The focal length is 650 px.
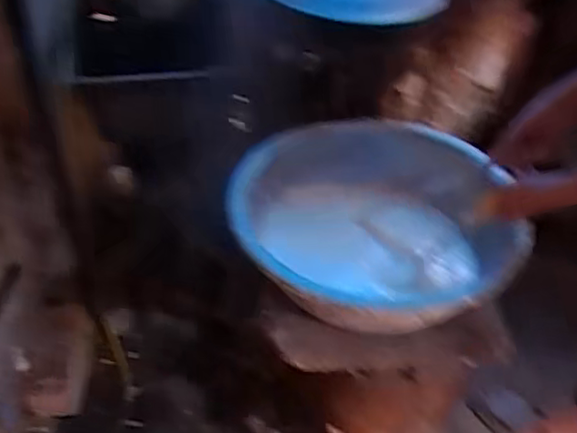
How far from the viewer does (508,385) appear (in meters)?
1.64

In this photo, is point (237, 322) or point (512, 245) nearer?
point (512, 245)

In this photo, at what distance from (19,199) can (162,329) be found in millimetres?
513

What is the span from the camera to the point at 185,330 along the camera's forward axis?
1753 millimetres

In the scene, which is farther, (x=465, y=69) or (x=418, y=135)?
(x=465, y=69)

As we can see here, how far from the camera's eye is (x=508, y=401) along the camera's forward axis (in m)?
1.62

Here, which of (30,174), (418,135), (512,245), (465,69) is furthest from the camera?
(465,69)

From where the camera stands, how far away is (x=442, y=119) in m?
2.24

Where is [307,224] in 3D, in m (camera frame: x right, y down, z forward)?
(0.041, 0.017, 1.417)

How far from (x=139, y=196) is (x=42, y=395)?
0.59 m

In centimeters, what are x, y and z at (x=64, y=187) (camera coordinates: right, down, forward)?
(-57.7, -7.4, 169.8)

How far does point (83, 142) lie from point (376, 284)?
0.88 meters

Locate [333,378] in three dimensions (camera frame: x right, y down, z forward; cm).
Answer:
(8.7, 31.1, 125.4)

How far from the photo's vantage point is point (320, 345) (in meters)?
1.18

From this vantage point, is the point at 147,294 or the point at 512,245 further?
the point at 147,294

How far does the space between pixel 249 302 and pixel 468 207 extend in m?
0.64

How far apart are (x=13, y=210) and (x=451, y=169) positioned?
999 millimetres

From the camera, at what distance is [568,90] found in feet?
3.78

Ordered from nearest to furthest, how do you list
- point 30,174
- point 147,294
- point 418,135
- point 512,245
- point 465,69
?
point 512,245
point 418,135
point 30,174
point 147,294
point 465,69

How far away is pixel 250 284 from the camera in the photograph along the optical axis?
1.63m

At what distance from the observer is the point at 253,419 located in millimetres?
1492

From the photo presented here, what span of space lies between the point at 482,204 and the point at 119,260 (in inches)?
40.65

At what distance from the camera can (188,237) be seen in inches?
68.90
